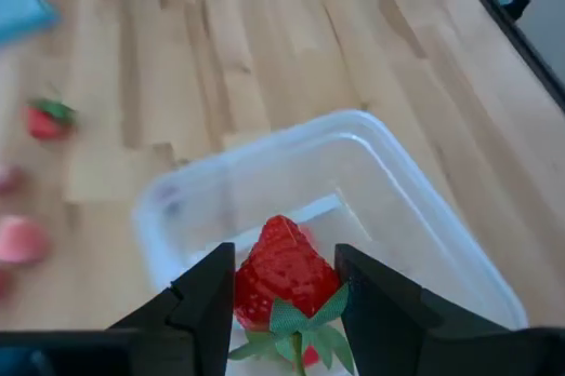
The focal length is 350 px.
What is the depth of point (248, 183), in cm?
28.8
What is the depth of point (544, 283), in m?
0.252
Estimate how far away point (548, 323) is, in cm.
24.0
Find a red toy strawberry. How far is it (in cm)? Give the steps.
Position in the image: (50, 115)
Endpoints: (50, 99), (50, 139)
Apparent span = 139 − 99 = 40 px
Real span ≈ 3.4 cm
Distance from the camera = focal length × real span ÷ apparent span = 350 × 3.4 ÷ 40 = 29.8 cm
